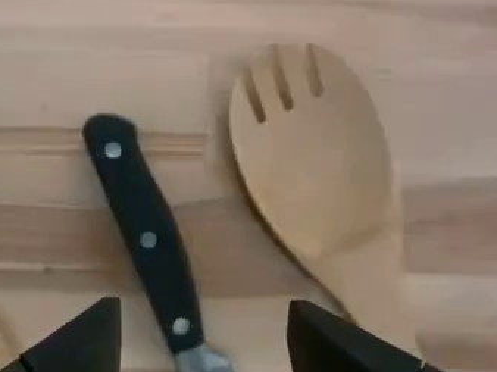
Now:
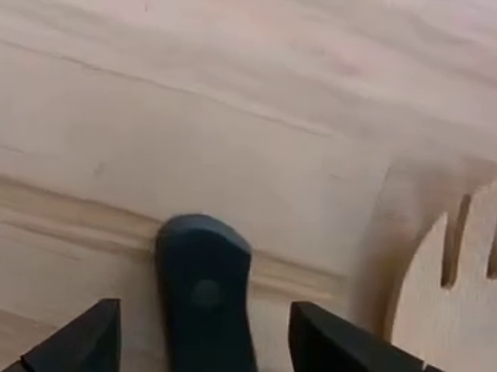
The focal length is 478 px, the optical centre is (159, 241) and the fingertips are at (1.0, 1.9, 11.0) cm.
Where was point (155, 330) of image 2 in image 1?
[99, 195]
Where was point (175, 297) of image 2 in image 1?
[100, 163]
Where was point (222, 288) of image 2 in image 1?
[122, 146]
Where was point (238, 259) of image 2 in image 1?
[128, 128]
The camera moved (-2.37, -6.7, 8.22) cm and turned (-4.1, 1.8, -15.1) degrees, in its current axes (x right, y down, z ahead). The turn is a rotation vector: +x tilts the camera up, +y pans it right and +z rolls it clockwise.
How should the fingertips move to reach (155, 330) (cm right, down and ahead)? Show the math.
In image 1: (99, 195)
Lens distortion: small
Corrected for the turn = (99, 195) rotated by (4.1, -1.8, 15.1) degrees = (102, 144)
Shift in y = 144 − 330 = -186 px
Pixels from centre = 144 − 241 = -97 px
Depth = (focal length × move down − pixels from centre × move ahead) ÷ shift = (478 × (-6.7) − (-97) × 8.22) ÷ (-186) = (-3202.6 − (-797.34)) ÷ (-186) = -2405.26 ÷ (-186) = 12.9 cm
Right of the camera = (x − centre x) × depth ÷ focal length = (155 − 159) × 12.9 ÷ 478 = -0.1 cm
Down from the camera = (y − centre y) × depth ÷ focal length = (330 − 241) × 12.9 ÷ 478 = 2.4 cm
Offset = (right, down, depth) − fingertips = (-0.1, 2.4, 12.9) − (1.0, 1.9, 11.0) = (-1.1, 0.5, 1.9) cm
Between the fingers? no
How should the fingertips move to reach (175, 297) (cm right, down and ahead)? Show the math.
In image 1: (100, 163)
Lens distortion: small
Corrected for the turn = (100, 163) rotated by (4.1, -1.8, 15.1) degrees = (111, 112)
Shift in y = 112 − 297 = -185 px
Pixels from centre = 112 − 241 = -129 px
Depth = (focal length × move down − pixels from centre × move ahead) ÷ shift = (478 × (-6.7) − (-129) × 8.22) ÷ (-185) = (-3202.6 − (-1060.38)) ÷ (-185) = -2142.22 ÷ (-185) = 11.6 cm
Right of the camera = (x − centre x) × depth ÷ focal length = (175 − 159) × 11.6 ÷ 478 = 0.4 cm
Down from the camera = (y − centre y) × depth ÷ focal length = (297 − 241) × 11.6 ÷ 478 = 1.4 cm
Offset = (right, down, depth) − fingertips = (0.4, 1.4, 11.6) − (1.0, 1.9, 11.0) = (-0.6, -0.5, 0.6) cm
Between the fingers? maybe
